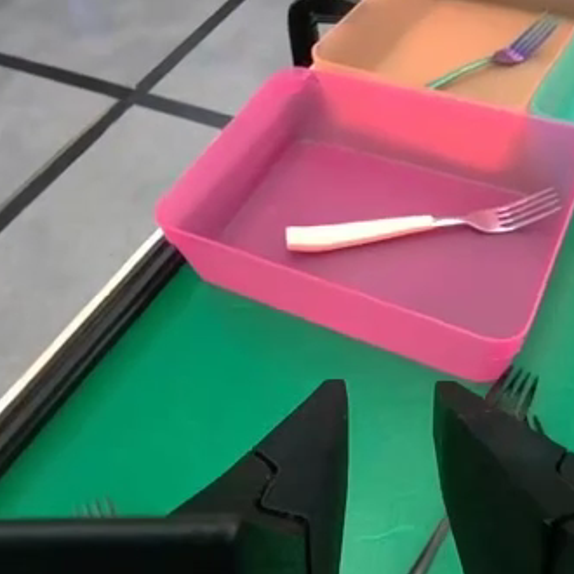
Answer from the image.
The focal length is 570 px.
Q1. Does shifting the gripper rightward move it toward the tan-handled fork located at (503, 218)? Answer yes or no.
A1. Yes.

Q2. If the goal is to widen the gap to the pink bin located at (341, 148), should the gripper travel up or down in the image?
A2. Down.

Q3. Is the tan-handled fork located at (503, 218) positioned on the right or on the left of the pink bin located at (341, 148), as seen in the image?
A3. Right.

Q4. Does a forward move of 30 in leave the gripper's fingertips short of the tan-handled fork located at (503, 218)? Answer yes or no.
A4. No.

